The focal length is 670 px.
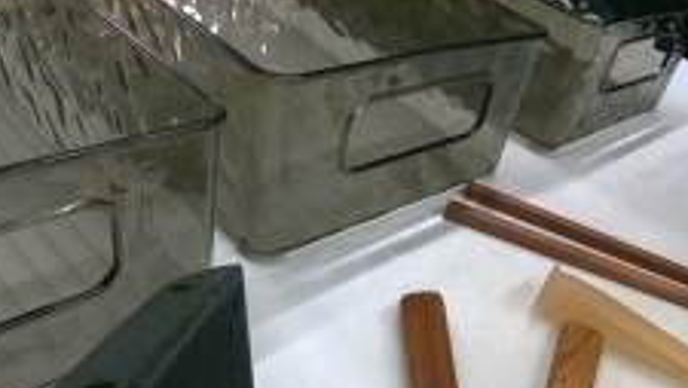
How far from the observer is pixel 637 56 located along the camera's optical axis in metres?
0.379

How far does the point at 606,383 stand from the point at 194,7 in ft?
1.123

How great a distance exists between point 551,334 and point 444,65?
0.369ft

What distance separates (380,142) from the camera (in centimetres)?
28.0

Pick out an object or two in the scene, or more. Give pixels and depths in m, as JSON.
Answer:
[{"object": "amber plastic utensil", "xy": [622, 331], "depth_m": 0.234}]

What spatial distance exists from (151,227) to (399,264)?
0.359 ft

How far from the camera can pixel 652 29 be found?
369 mm

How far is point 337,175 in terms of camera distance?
25.5cm

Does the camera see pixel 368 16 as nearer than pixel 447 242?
No

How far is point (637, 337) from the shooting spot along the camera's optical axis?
0.764 ft

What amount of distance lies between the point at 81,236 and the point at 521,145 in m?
0.259

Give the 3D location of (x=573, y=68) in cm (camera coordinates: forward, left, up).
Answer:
(34.0, -12.0, 6.5)

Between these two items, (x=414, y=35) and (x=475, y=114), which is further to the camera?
(x=414, y=35)

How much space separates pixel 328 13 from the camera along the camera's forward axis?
41.9 centimetres

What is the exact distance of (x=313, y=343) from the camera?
227mm

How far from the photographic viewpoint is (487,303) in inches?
10.07

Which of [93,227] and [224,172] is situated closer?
[93,227]

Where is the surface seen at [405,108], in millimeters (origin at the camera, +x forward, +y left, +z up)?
(281, -26, 35)
